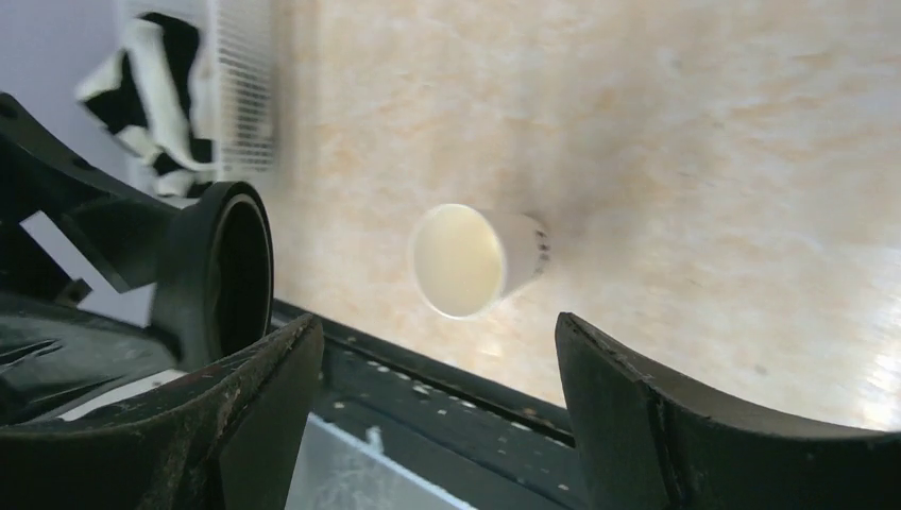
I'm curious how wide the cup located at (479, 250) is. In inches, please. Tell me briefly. Edge to edge, the cup located at (479, 250) spans 3.1 inches.
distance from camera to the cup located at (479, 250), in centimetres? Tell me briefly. The camera is separated from the cup located at (479, 250) by 35.5 centimetres.
